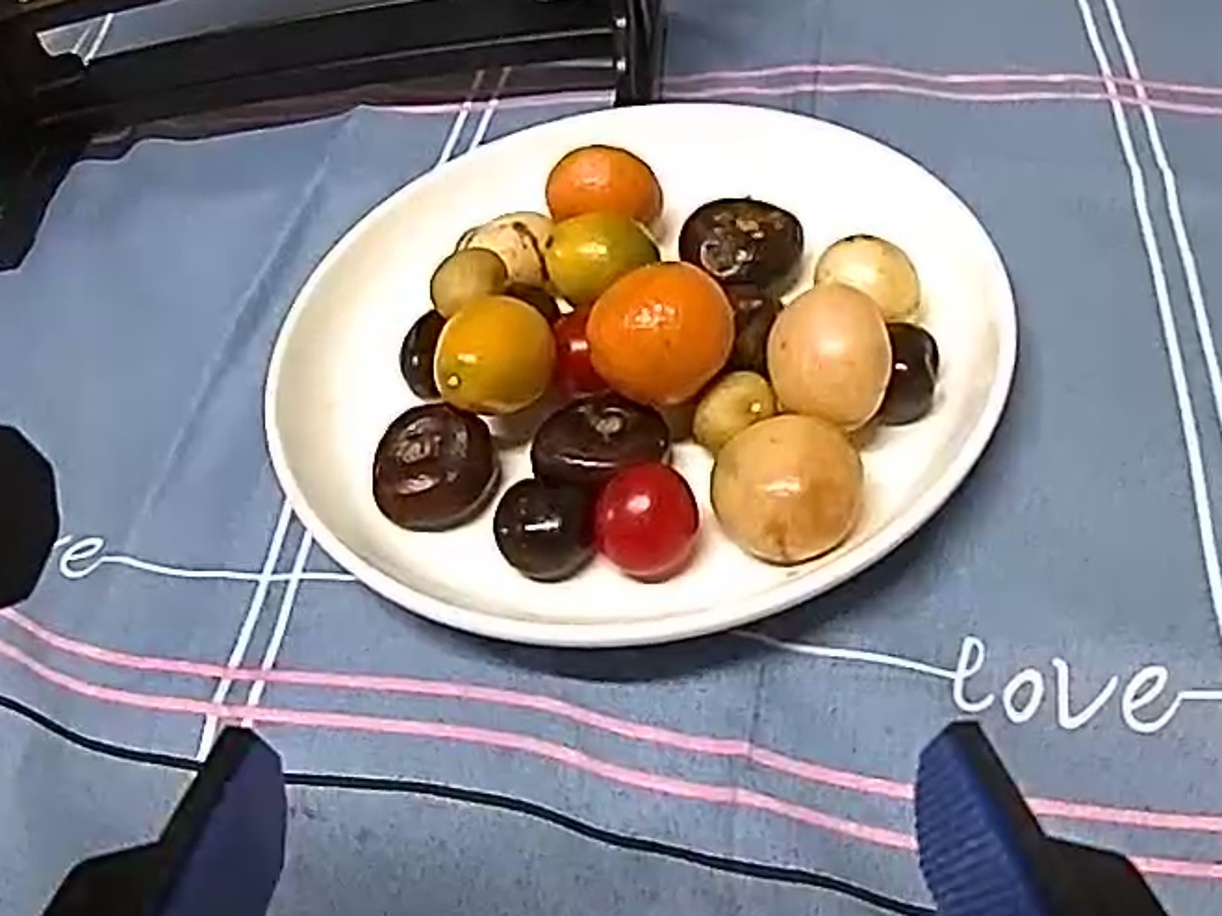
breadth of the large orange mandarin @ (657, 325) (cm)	4.5
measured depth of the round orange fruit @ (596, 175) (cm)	41.6
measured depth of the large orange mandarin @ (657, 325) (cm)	33.9
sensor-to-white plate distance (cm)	40.8
